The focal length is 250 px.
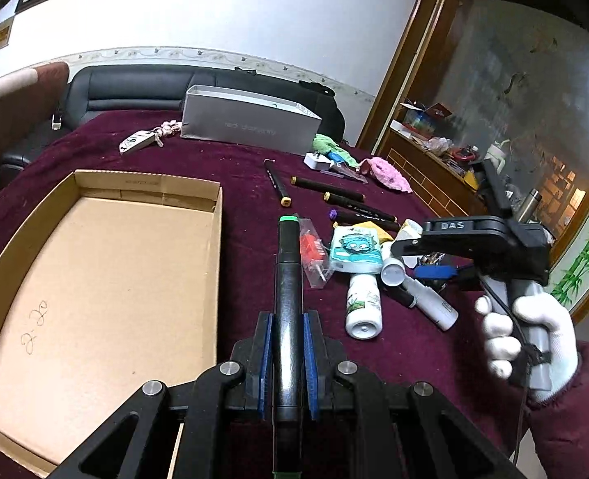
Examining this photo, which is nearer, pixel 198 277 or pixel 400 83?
pixel 198 277

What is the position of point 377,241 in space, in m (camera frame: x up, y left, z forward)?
(-0.002, -0.093, 0.272)

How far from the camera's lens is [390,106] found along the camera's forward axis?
1499mm

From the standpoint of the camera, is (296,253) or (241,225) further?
(241,225)

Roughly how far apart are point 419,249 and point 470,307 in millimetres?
215

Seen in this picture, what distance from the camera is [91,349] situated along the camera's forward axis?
122 mm

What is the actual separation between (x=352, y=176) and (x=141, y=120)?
0.519 metres

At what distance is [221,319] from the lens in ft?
0.628

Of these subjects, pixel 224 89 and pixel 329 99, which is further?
pixel 329 99

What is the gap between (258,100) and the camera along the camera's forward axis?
1.930 ft

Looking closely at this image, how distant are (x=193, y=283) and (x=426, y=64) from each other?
1.730 m

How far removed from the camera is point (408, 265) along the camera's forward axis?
0.347 m

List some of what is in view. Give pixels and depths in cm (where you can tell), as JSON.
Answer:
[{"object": "green-capped marker", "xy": [289, 274], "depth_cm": 12.9}, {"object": "cardboard box", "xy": [210, 265]}]

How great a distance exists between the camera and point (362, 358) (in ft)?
0.672

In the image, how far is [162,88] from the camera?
108.3cm

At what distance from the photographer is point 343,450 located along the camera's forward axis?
133 millimetres

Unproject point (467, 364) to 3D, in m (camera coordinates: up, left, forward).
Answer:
(-0.152, -0.221, 0.232)

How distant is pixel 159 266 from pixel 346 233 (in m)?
0.206
